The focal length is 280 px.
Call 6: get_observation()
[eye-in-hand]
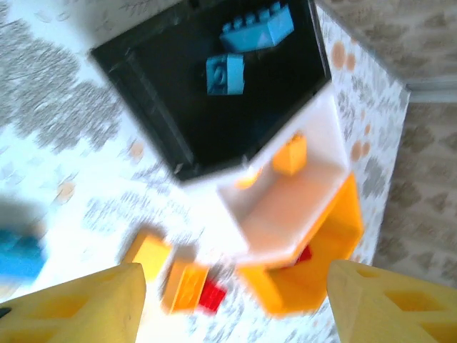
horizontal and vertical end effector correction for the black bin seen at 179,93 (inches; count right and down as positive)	-2.0, -1.0
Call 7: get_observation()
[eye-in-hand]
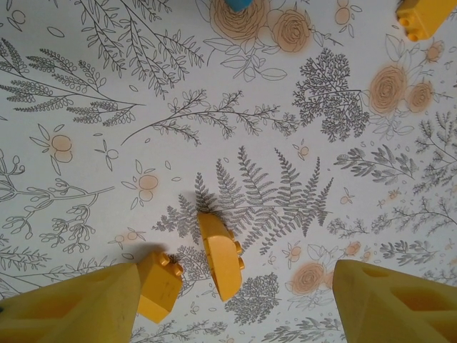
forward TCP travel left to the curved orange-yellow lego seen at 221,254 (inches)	3.3
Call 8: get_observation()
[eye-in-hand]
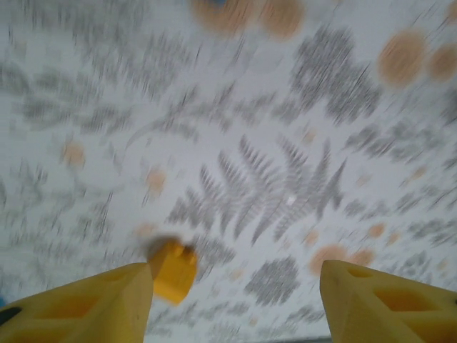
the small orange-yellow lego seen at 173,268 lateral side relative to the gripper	left
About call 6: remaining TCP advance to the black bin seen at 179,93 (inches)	7.5
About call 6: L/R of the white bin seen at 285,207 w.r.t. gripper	right
